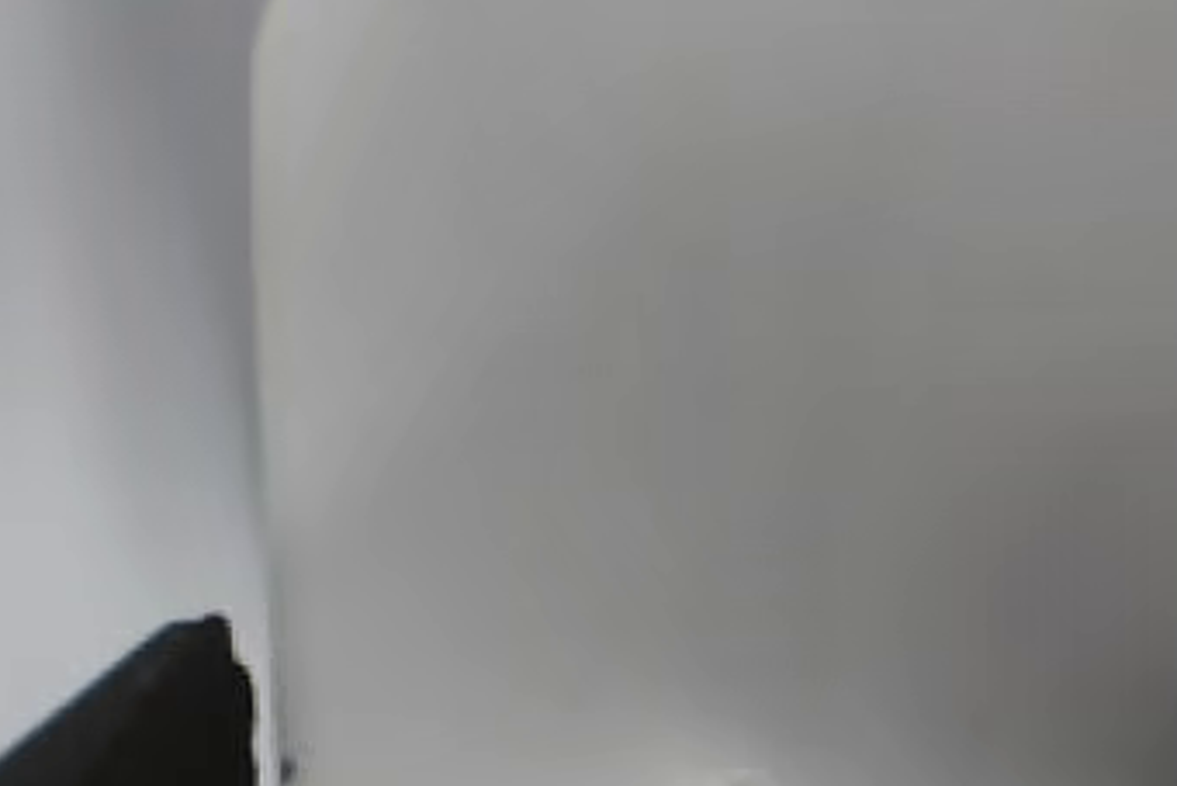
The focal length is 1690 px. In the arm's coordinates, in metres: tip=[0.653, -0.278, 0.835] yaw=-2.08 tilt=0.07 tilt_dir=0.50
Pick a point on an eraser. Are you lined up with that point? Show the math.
Eraser: at (752, 472)
Where the gripper would land: (722, 730)
Gap right in the picture ~ 0.002 m
Gap up in the picture ~ 0.024 m
Picture right, in the arm's axes = (cos(yaw), sin(yaw)) = (cos(-2.08), sin(-2.08)) = (-0.487, -0.873)
Picture up, in the arm's axes = (-sin(yaw), cos(yaw)) = (0.873, -0.487)
Move = gap right * picture right + gap up * picture up = 0.002 * (-0.487, -0.873) + 0.024 * (0.873, -0.487) = (0.020, -0.013) m
New position = tip + move = (0.653, -0.278) + (0.020, -0.013) = (0.673, -0.291) m
Distance to move = sqrt(0.020**2 + (-0.013)**2) = 0.024 m
Lined up (within 0.02 m)? 0.024 >= 0.02, so no
